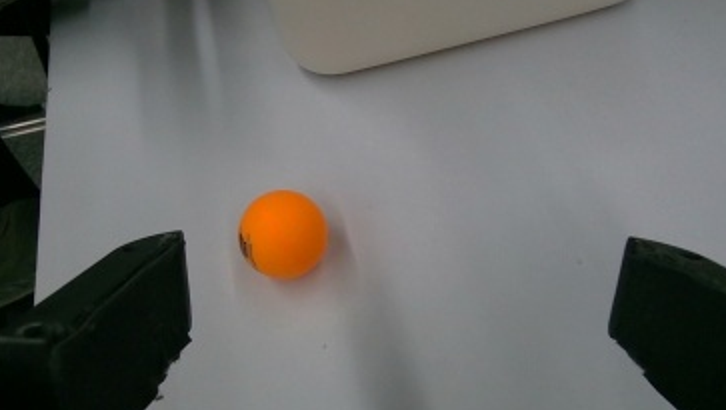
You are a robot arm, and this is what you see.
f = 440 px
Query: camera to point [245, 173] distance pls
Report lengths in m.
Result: That's 0.239 m.
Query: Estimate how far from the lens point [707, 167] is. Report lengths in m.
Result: I'd estimate 0.228 m.
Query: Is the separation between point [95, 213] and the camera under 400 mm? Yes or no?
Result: yes
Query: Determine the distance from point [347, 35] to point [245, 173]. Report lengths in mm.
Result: Around 94 mm.
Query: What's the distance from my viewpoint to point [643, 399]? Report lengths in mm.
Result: That's 176 mm.
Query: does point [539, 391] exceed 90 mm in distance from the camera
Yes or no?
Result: yes
